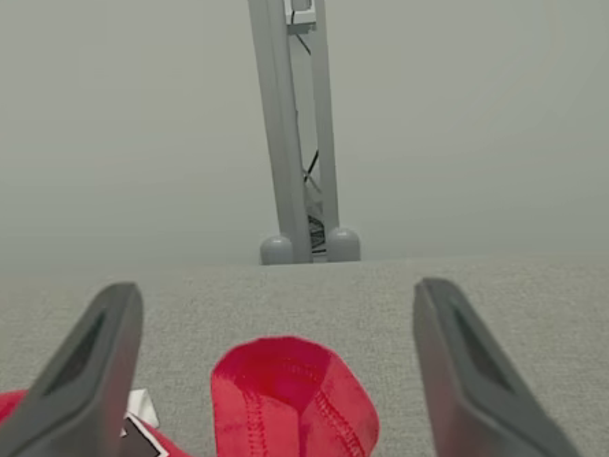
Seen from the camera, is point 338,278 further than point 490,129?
No

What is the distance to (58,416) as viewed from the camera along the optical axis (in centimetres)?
7.5

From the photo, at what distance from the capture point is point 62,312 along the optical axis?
0.445m

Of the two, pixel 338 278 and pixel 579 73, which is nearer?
pixel 338 278

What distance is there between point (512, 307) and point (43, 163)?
21.94 inches

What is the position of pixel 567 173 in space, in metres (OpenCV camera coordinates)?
(0.283, -0.060, 0.748)

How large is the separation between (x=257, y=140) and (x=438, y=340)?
662 millimetres

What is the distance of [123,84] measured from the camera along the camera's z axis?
71.2 cm

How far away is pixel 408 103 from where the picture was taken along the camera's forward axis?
0.722m

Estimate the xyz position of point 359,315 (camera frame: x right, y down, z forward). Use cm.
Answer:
(3.2, 5.3, 41.2)

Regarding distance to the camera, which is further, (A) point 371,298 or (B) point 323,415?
(A) point 371,298

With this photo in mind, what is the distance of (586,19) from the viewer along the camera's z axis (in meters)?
0.671

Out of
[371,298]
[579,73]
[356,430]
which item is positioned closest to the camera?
[356,430]

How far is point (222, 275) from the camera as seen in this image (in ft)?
1.574

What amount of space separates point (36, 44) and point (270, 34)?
9.64 inches

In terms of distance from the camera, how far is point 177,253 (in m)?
0.797

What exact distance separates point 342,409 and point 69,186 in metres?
0.613

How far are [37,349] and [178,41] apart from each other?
1.296 ft

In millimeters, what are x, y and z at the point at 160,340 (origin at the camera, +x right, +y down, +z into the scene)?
(-87, 67, 402)

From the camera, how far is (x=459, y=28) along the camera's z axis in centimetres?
68.3

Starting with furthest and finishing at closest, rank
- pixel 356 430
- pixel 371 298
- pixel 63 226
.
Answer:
pixel 63 226
pixel 371 298
pixel 356 430

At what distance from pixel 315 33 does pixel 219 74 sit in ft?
0.353

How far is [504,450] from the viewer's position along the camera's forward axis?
0.247ft
